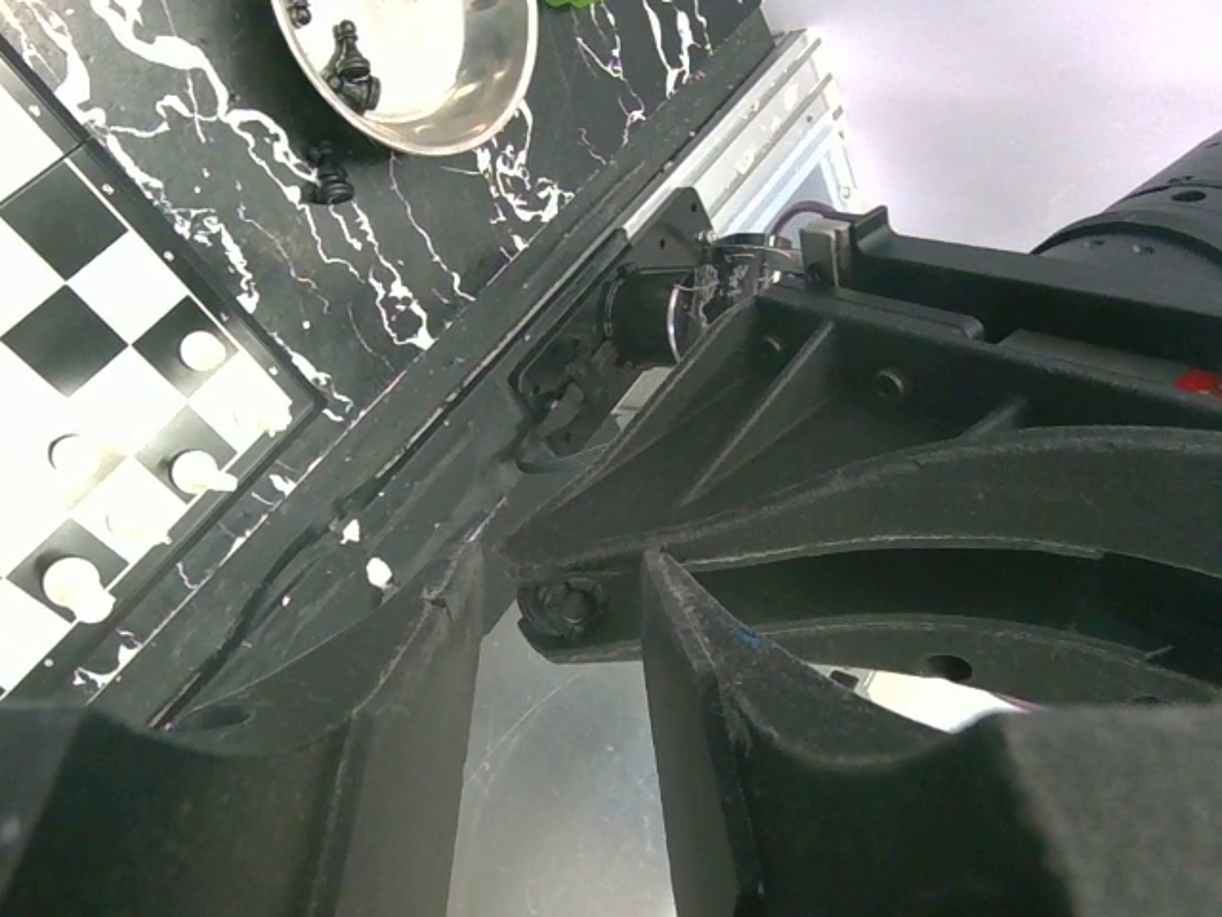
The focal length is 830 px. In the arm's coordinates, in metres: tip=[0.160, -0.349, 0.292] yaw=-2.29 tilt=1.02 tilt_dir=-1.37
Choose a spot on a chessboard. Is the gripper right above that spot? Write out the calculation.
Chessboard: at (35, 402)
Where the gripper would land: (536, 559)
Gap right in the picture ≈ -0.027 m
Gap up in the picture ≈ 0.019 m
Picture right, in the arm's axes = (cos(yaw), sin(yaw)) = (cos(-2.29), sin(-2.29)) = (-0.659, -0.752)
Picture up, in the arm's axes = (-sin(yaw), cos(yaw)) = (0.752, -0.659)
Move = gap right * picture right + gap up * picture up = -0.027 * (-0.659, -0.752) + 0.019 * (0.752, -0.659) = (0.032, 0.008) m
Target = tip + move = (0.160, -0.349) + (0.032, 0.008) = (0.192, -0.341) m
Length of the move = sqrt(0.032^2 + 0.008^2) = 0.033 m
Lined up (within 0.02 m)? 0.033 >= 0.02, so no
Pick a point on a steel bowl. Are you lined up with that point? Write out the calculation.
Steel bowl: at (445, 48)
Where the gripper would land: (536, 559)
Gap right in the picture ≈ 0.165 m, ignoring height (the point only appears left of the landing spot because of the viewpoint)
Gap up in the picture ≈ 0.191 m
Picture right, in the arm's axes = (cos(yaw), sin(yaw)) = (cos(-2.29), sin(-2.29)) = (-0.659, -0.752)
Picture up, in the arm's axes = (-sin(yaw), cos(yaw)) = (0.752, -0.659)
Move = gap right * picture right + gap up * picture up = 0.165 * (-0.659, -0.752) + 0.191 * (0.752, -0.659) = (0.035, -0.250) m
Target = tip + move = (0.160, -0.349) + (0.035, -0.250) = (0.195, -0.599) m
Length of the move = sqrt(0.035^2 + (-0.250)^2) = 0.252 m
Lined up (within 0.02 m)? 0.252 >= 0.02, so no
